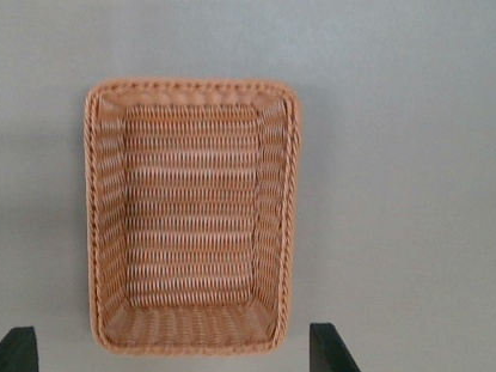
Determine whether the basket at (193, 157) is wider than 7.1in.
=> Yes
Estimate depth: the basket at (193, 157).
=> 23.1in
